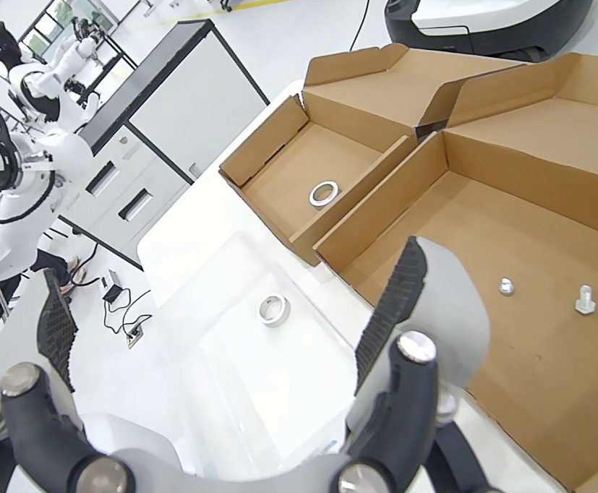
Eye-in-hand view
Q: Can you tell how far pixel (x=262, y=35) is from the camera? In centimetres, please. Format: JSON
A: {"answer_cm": 320.6}
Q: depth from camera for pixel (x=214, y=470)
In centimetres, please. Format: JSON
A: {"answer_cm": 41.7}
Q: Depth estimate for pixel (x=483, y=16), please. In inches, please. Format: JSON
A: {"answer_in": 50.3}
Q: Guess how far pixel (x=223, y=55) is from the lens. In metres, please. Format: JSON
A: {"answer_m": 0.943}
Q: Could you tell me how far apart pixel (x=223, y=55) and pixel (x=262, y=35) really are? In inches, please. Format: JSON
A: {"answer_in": 105.5}
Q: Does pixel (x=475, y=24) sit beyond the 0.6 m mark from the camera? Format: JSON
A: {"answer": true}
